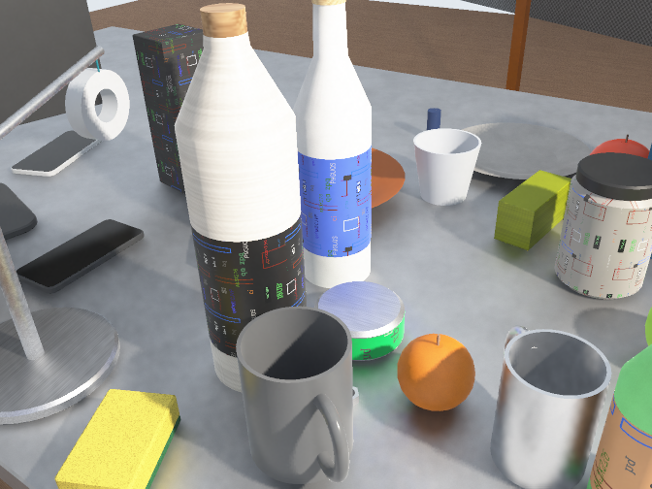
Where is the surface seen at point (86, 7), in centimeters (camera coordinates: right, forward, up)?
(-31.0, 81.7, 30.7)

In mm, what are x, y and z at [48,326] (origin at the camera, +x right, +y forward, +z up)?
(-270, 614, -80)

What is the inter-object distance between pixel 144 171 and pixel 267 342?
1.777 feet

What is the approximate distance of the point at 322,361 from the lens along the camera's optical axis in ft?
1.653

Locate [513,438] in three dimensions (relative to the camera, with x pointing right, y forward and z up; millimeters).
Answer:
(132, 446, -136)

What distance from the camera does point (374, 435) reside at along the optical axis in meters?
0.506

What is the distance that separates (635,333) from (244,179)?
1.327 feet

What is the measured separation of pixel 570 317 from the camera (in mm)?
623

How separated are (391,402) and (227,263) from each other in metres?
0.185

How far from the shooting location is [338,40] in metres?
0.562

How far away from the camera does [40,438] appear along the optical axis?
51.4 cm

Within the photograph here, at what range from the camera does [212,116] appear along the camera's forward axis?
42.5 centimetres

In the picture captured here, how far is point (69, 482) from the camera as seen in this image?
444mm

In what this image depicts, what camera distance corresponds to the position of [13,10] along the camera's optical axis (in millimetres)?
763

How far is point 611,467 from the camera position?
1.351 ft
